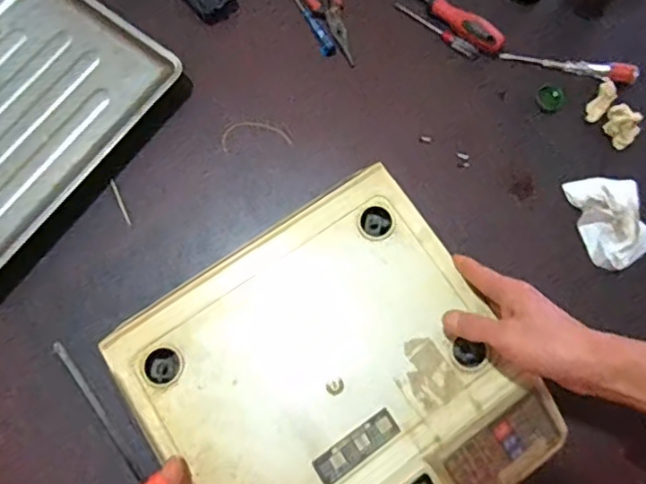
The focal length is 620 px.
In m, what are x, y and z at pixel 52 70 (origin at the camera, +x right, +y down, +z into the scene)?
(-0.308, -0.198, 0.704)

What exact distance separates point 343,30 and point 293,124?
0.451ft

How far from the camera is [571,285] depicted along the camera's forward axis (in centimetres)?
67.4

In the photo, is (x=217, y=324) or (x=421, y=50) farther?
(x=421, y=50)

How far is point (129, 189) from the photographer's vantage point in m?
0.704

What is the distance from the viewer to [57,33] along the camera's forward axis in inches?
27.78

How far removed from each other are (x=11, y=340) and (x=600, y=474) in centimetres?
62.0

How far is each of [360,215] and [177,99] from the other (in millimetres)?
267

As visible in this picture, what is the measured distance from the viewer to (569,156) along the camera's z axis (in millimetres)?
699

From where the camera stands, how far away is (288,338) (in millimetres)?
590

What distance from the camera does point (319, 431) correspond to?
0.569 metres

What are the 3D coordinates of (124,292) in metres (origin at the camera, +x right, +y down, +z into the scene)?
(-0.210, 0.051, 0.682)

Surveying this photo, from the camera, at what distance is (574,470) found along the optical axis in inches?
25.75

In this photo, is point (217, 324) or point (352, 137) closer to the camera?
point (217, 324)

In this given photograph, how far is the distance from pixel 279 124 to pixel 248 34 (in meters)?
0.128

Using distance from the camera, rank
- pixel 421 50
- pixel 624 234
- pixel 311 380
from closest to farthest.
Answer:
pixel 311 380 < pixel 624 234 < pixel 421 50

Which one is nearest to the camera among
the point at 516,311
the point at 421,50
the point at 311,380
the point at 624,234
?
the point at 516,311

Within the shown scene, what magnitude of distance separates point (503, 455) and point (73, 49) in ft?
2.053

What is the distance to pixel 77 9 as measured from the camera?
2.320ft

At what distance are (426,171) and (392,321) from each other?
201 millimetres

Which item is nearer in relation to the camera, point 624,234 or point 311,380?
point 311,380

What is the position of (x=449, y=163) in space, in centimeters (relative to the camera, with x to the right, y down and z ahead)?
(14.7, -9.2, 70.2)

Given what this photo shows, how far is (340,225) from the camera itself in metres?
0.613
